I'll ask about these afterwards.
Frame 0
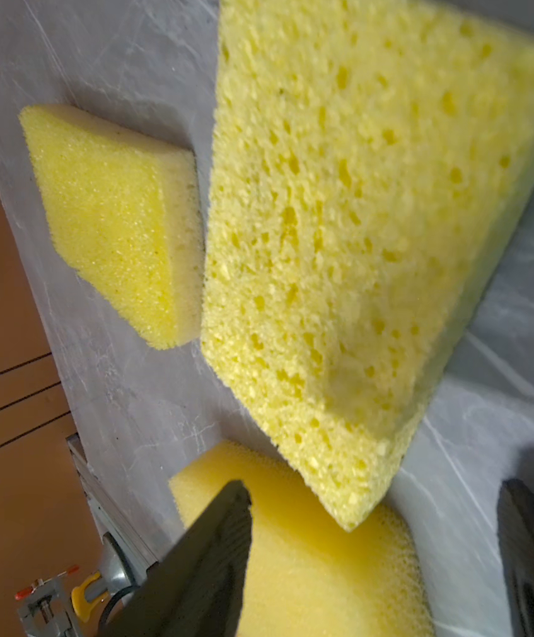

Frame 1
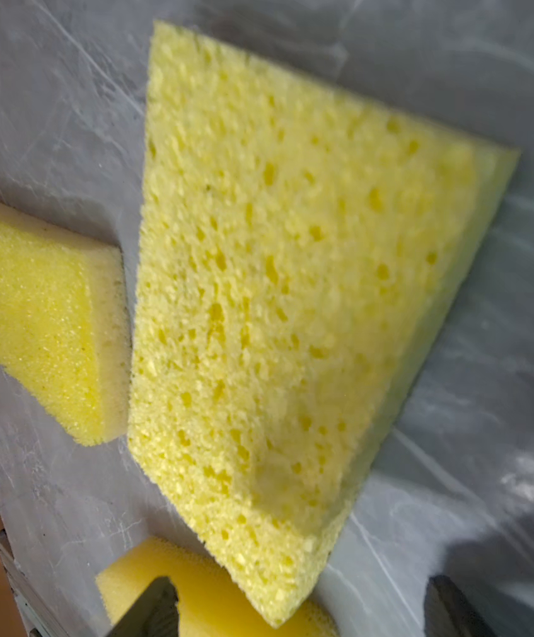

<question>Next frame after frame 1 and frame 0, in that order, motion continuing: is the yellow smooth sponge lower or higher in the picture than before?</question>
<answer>higher</answer>
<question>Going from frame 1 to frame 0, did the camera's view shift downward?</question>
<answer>yes</answer>
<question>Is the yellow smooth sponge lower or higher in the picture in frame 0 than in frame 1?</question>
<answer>higher</answer>
